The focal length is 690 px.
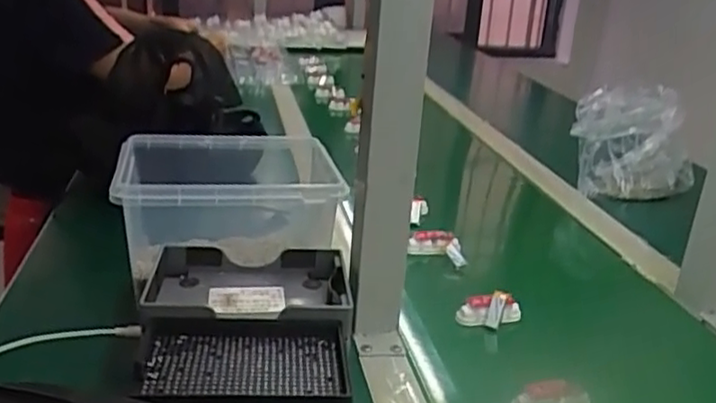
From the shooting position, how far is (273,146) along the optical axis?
2.338ft

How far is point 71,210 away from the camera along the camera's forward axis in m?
0.80

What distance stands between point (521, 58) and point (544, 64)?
11.4 cm

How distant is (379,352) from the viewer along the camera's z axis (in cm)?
56.9

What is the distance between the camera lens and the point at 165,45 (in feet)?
3.14

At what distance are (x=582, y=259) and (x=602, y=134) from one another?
0.18 m

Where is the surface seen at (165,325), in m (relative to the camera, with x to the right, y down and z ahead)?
(-0.138, 0.088, 0.491)

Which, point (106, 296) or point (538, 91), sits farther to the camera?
point (538, 91)

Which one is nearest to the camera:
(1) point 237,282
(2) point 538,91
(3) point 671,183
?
(1) point 237,282

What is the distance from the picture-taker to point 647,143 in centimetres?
95.8

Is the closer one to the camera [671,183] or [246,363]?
[246,363]

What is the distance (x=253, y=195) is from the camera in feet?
1.84

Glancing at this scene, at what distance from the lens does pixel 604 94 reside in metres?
0.96

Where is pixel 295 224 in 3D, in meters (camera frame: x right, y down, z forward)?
(-0.071, 0.026, 0.784)

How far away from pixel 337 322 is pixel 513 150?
2.121 feet

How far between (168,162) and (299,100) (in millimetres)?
808

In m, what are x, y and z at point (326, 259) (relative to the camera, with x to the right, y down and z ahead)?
(-0.026, 0.049, 0.583)

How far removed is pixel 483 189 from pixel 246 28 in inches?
38.32

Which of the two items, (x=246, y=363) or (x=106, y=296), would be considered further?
(x=106, y=296)

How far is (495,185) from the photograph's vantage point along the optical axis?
2.35 metres

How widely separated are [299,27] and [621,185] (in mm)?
1464

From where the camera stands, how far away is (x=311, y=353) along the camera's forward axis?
484 mm

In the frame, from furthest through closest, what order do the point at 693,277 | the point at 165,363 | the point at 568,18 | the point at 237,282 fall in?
the point at 568,18
the point at 693,277
the point at 237,282
the point at 165,363
